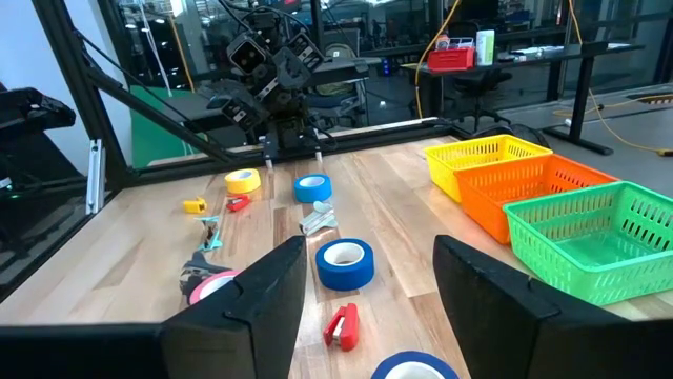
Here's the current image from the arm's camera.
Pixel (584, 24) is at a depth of 3.181 metres.
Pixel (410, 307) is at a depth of 0.318 metres.
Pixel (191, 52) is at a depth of 2.825 metres.
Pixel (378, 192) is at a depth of 0.550 metres.
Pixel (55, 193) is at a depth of 0.672 metres.
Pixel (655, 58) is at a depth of 3.431 metres.
